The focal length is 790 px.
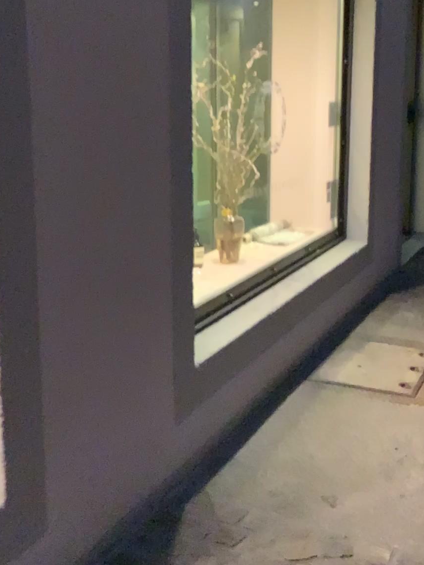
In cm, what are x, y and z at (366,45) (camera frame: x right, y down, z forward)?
(93, -142, 464)

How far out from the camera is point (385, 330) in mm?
4312

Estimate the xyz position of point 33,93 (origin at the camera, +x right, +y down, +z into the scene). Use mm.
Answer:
(-417, -440, 1815)

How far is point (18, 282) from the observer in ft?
6.09

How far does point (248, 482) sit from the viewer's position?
271 centimetres

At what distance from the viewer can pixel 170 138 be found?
2439 millimetres

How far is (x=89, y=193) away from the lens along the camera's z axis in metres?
2.05

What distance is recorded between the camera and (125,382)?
7.67ft

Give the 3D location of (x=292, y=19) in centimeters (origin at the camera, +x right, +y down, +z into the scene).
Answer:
(48, -156, 460)

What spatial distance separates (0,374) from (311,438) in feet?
5.03

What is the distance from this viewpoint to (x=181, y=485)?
2657mm

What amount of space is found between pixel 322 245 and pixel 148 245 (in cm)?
234

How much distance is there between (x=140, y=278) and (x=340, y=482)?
101 cm

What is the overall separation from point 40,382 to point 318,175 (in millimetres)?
3079

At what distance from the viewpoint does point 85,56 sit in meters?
1.96

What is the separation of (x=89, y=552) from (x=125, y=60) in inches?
53.4

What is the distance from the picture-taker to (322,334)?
409cm
